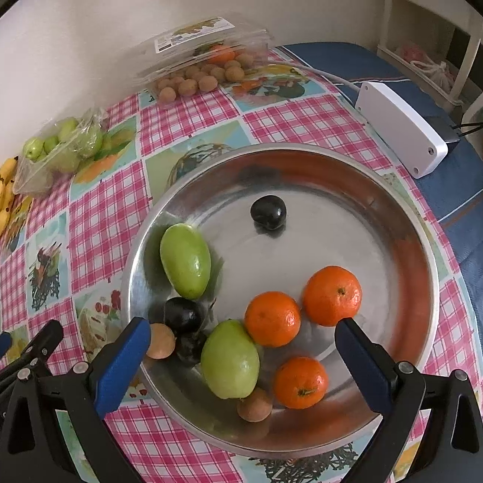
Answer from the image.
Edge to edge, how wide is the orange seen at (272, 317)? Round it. about 4 cm
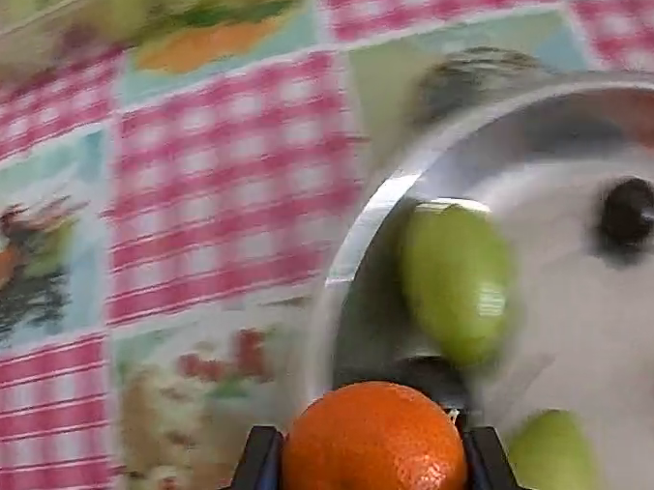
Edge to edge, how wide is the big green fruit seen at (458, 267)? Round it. about 4 cm
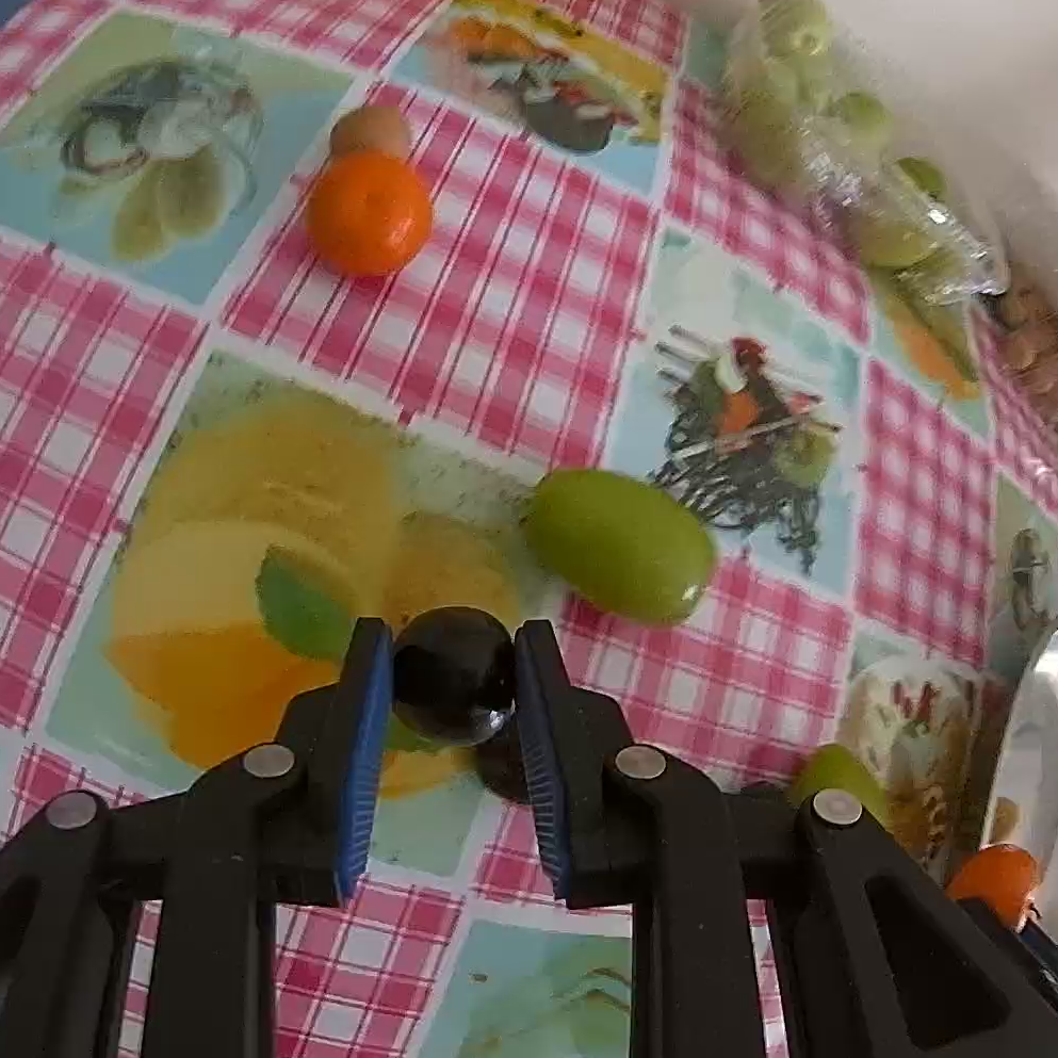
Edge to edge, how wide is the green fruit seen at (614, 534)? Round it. about 3 cm
